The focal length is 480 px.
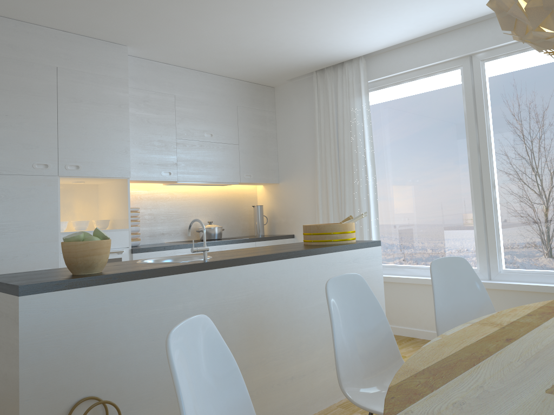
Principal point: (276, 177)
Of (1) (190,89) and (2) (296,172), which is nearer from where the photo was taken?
(1) (190,89)

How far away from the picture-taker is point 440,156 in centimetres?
432

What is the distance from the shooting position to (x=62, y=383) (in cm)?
182

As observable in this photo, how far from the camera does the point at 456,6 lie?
3.69 meters

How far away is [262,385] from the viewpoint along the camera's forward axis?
2529mm

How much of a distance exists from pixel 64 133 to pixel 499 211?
3548 millimetres

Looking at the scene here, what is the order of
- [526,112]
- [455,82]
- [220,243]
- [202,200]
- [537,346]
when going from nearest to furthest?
1. [537,346]
2. [526,112]
3. [455,82]
4. [220,243]
5. [202,200]

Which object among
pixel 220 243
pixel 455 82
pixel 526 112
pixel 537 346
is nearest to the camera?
pixel 537 346

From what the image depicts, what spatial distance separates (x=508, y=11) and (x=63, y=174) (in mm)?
3246

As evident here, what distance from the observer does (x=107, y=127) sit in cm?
397

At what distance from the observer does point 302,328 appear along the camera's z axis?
2784 millimetres

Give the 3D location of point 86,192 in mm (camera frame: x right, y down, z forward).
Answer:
(-1740, 140, 4380)

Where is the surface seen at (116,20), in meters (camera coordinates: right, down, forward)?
(-1.22, -1.19, 3.64)

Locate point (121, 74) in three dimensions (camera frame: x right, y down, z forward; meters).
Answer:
(-1.33, -0.88, 4.10)

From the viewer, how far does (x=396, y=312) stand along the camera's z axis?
450 centimetres

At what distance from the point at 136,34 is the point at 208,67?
3.41 feet

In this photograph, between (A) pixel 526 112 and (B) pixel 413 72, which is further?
(B) pixel 413 72

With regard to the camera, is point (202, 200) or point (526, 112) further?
point (202, 200)

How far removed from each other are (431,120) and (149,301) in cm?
321

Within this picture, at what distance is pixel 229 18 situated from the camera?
3694 millimetres

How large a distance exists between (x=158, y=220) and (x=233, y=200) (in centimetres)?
104

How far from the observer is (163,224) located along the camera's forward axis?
194 inches

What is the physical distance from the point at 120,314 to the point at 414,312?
3.11 meters
